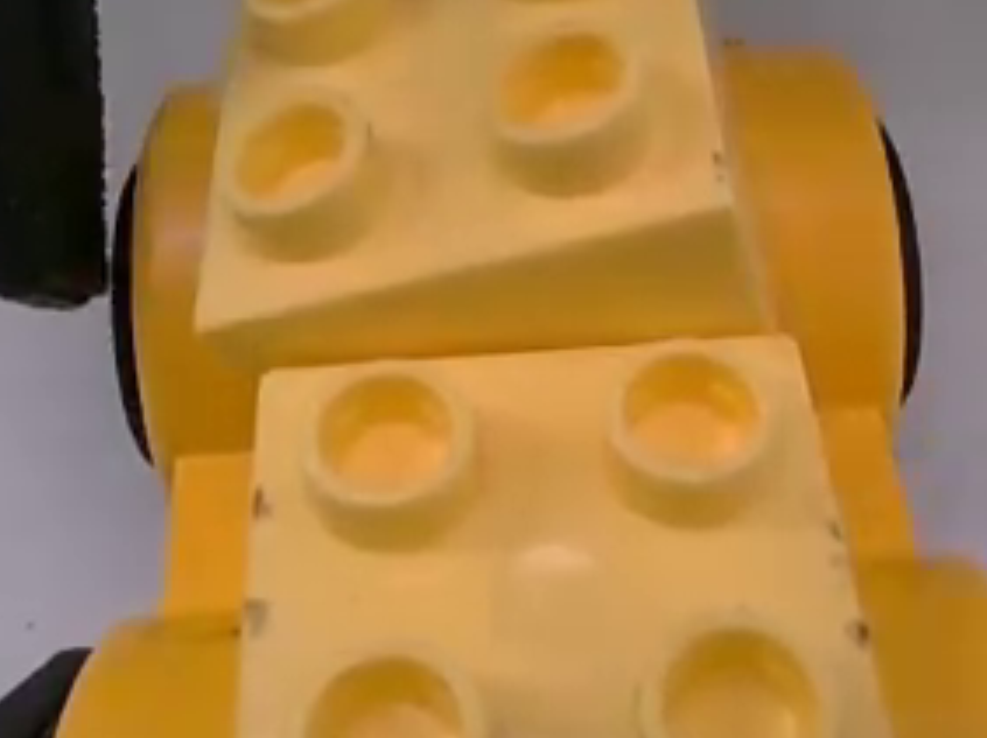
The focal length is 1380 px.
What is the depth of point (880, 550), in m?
0.093
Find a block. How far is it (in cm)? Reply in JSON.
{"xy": [474, 127], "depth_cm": 8.9}
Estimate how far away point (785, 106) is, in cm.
10.6
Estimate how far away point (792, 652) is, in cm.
7.0
